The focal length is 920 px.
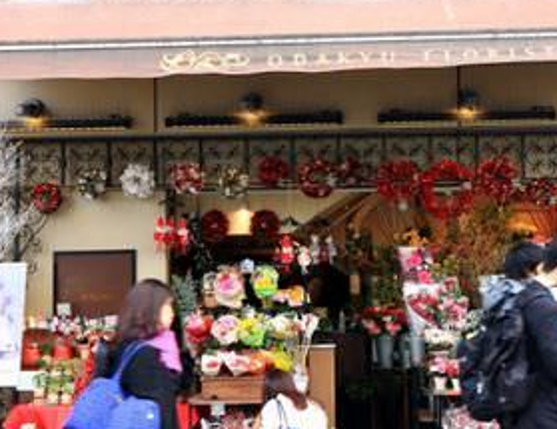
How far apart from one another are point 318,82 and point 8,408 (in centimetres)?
392

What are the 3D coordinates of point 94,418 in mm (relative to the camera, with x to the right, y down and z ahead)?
(-865, 968, 4446)

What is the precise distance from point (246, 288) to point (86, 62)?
2.50m

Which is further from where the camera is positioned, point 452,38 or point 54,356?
point 54,356

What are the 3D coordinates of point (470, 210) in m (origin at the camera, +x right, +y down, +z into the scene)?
(1.84, -0.04, 8.68)

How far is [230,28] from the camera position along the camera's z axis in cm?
688

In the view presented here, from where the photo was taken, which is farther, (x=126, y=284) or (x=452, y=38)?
(x=126, y=284)

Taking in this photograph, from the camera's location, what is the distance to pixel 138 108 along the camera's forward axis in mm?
8602

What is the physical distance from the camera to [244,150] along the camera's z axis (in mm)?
8525

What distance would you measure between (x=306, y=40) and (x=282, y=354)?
8.07 feet

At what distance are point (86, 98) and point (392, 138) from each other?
111 inches

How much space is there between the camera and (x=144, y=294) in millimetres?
4540

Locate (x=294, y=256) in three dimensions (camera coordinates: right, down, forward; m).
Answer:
(0.16, 0.39, 8.61)

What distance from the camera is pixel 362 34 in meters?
6.57

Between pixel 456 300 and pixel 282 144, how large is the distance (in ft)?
7.41

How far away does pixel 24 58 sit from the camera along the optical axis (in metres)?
6.72

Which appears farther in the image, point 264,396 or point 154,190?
point 154,190

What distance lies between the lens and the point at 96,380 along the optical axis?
15.1 ft

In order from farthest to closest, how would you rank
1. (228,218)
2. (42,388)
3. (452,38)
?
(228,218) > (42,388) > (452,38)

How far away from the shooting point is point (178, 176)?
834 cm

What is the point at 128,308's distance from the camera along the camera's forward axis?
4.53 metres

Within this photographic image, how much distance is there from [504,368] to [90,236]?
500 cm

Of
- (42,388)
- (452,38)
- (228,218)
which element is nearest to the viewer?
(452,38)
